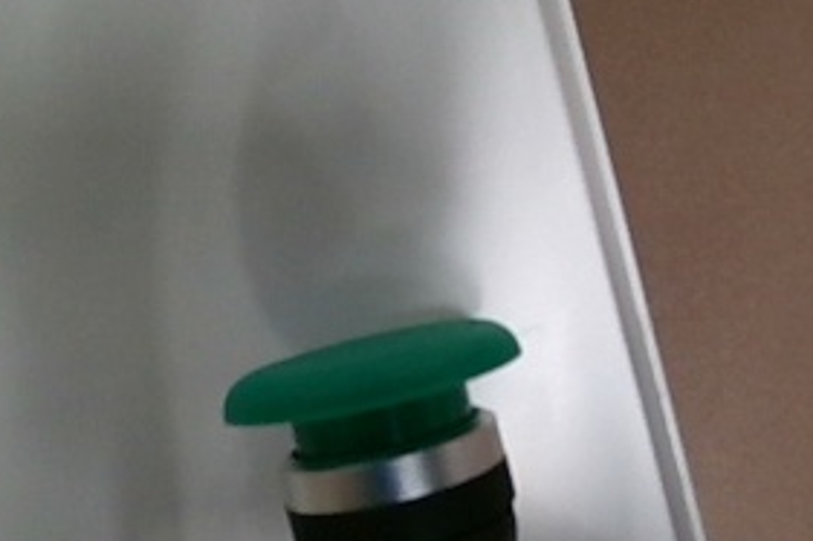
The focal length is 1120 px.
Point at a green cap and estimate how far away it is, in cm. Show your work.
Location: (383, 394)
Endpoints: (265, 424), (506, 364)
Apparent size = √((506 − 265)² + (424 − 364)²) = 248 px
True size ≈ 3.2 cm
Distance = focal length × true size / apparent size = 1120 × 3.2 / 248 = 14.5 cm
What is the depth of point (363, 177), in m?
0.179
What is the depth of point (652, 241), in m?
0.240
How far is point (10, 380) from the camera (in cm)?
17.4
